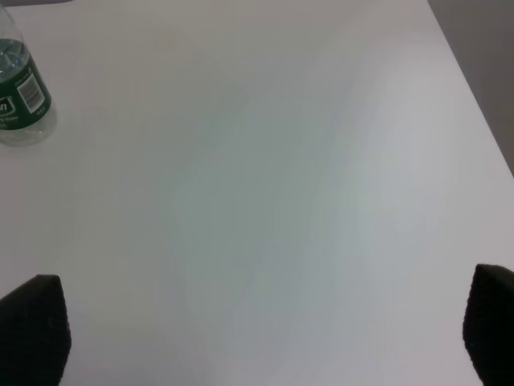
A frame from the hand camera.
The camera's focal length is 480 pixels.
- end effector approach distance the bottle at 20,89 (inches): 11.2
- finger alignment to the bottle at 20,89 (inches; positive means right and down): [-7.3, -0.2]
